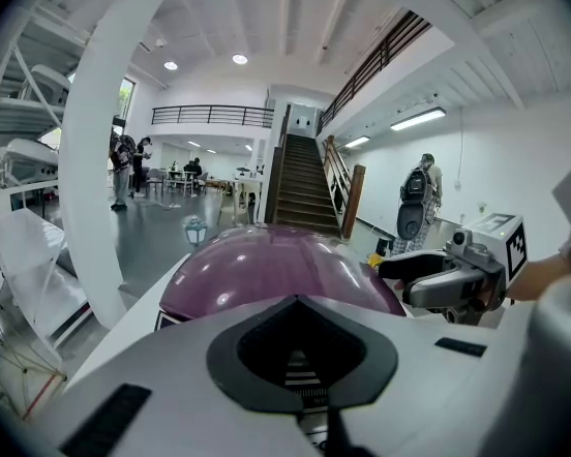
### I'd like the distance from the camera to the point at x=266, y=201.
Roughly 242.7cm from the viewpoint.

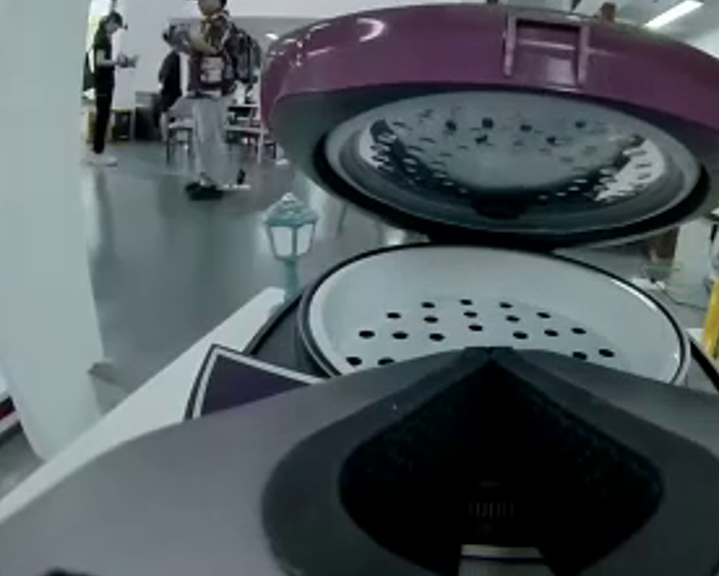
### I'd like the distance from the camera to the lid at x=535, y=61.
Roughly 10.7cm from the viewpoint.

